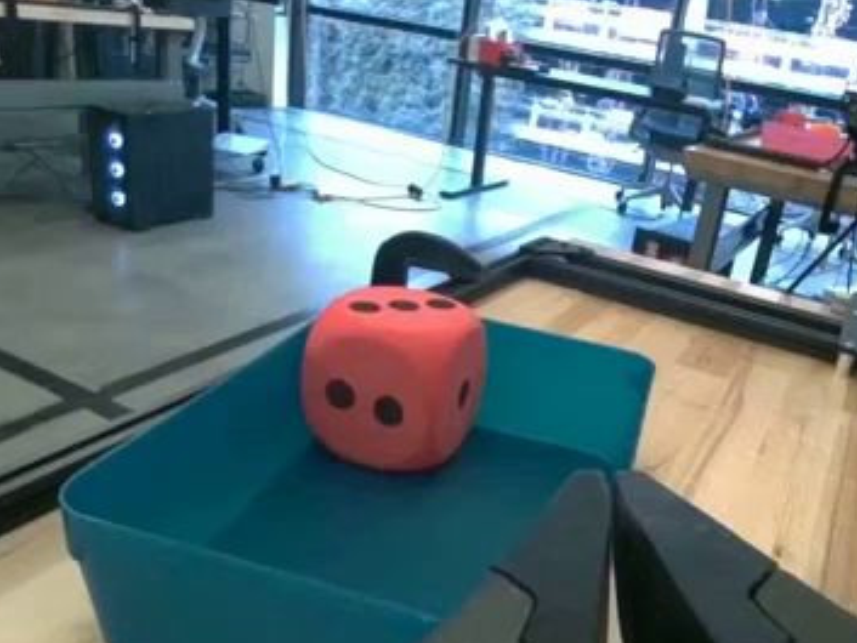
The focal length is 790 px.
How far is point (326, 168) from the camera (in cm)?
464.7
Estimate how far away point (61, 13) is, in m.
2.922
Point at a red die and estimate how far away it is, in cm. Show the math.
Pixel: (396, 343)
Edge pixels: (374, 467), (410, 289)
Apparent size = √((410 − 374)² + (467 − 289)²) = 182 px
Actual size ≈ 9.9 cm
Depth = focal length × actual size ÷ apparent size = 790 × 9.9 ÷ 182 = 43.0 cm
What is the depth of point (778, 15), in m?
4.000
